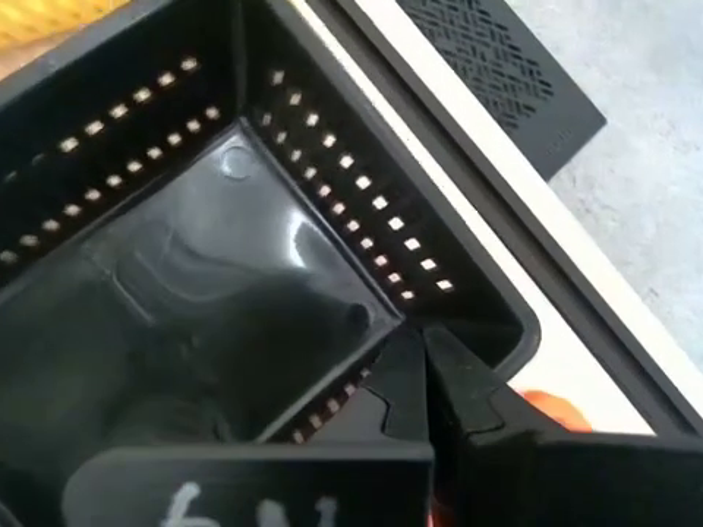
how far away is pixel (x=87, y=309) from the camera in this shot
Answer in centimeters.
The depth is 14.0 centimeters.
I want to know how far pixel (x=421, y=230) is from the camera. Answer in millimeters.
Looks like 119 millimeters.
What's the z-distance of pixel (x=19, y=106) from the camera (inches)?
Looks like 3.9 inches.
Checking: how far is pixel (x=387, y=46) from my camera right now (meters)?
I'd say 0.207 meters.
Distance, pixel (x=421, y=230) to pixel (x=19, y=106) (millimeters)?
91 millimeters
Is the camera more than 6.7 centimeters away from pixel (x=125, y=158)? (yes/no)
Yes.
